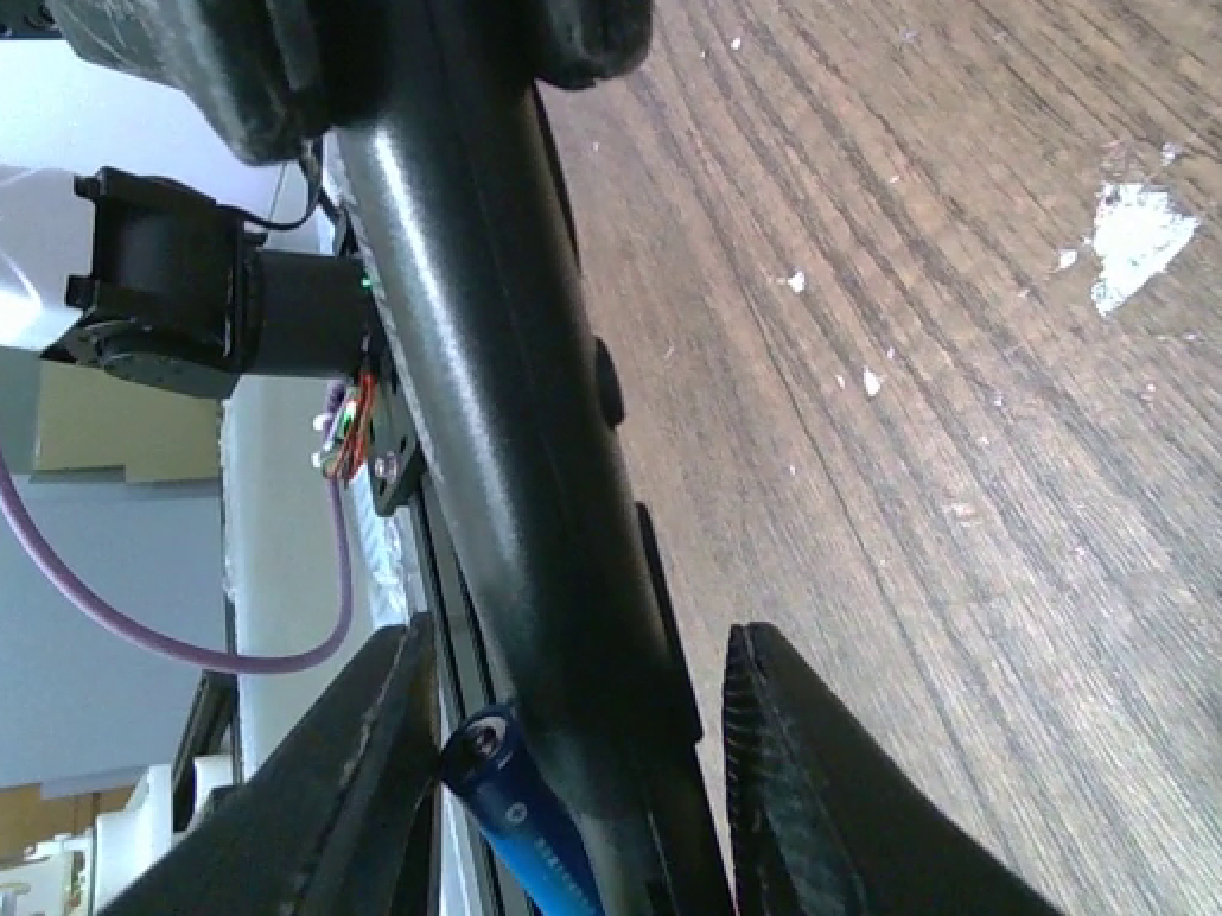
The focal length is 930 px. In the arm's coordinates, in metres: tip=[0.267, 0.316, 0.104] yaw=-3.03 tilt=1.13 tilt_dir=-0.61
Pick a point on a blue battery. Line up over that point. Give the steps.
Blue battery: pixel (492, 772)
Where the gripper would land: (620, 680)
Offset right in the picture ≈ 0.002 m
Offset up in the picture ≈ -0.006 m
Picture right, in the arm's axes = (cos(yaw), sin(yaw)) = (cos(-3.03), sin(-3.03)) = (-0.994, -0.111)
Picture up, in the arm's axes = (-sin(yaw), cos(yaw)) = (0.111, -0.994)
Move = offset right × picture right + offset up × picture up = 0.002 × (-0.994, -0.111) + (-0.006) × (0.111, -0.994) = (-0.003, 0.006) m
Target = tip + move = (0.267, 0.316) + (-0.003, 0.006) = (0.264, 0.322) m
Distance to move = √((-0.003)² + 0.006²) = 0.007 m
Lined up to begin with (within 0.02 m)? 0.007 < 0.02, so yes
